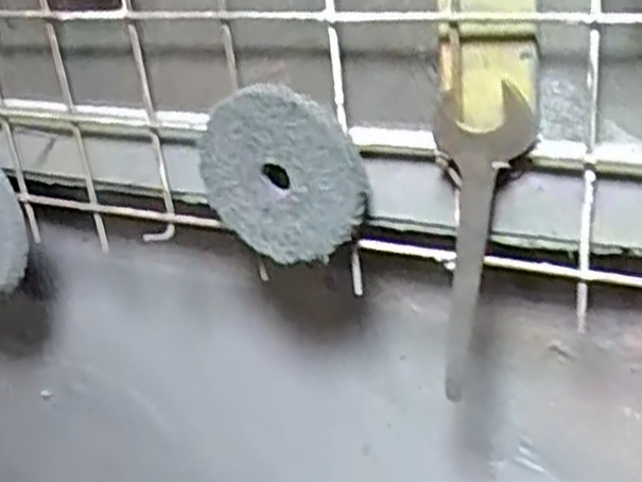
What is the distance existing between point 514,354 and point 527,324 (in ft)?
0.077

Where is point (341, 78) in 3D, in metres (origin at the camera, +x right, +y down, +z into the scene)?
(0.009, -0.076, 0.394)

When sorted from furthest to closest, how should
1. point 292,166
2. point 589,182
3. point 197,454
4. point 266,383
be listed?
point 197,454 → point 266,383 → point 292,166 → point 589,182

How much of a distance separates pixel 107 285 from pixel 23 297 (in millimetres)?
76

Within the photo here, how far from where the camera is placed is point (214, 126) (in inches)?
16.02

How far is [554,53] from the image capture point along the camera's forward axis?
34.4 centimetres

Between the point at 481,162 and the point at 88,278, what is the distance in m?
0.352

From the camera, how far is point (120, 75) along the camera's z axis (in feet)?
1.507

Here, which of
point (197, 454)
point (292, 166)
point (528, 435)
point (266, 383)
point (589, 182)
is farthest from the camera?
point (197, 454)

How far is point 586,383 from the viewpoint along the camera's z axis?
458 mm

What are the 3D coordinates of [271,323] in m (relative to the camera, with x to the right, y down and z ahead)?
(-0.033, 0.054, 0.553)

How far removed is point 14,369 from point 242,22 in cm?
42.6

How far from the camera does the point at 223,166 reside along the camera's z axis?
42.1cm

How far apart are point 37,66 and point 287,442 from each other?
12.14 inches

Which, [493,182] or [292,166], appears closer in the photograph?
[493,182]

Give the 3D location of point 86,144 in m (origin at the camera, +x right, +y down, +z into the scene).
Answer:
(-0.133, -0.055, 0.476)

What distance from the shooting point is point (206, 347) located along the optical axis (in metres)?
0.607

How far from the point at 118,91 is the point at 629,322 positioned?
0.299m

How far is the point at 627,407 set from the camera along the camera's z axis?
1.482 feet

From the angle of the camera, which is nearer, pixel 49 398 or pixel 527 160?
pixel 527 160

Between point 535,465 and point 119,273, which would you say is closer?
point 535,465

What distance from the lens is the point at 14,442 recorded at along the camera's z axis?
770 millimetres

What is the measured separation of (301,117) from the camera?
1.263ft
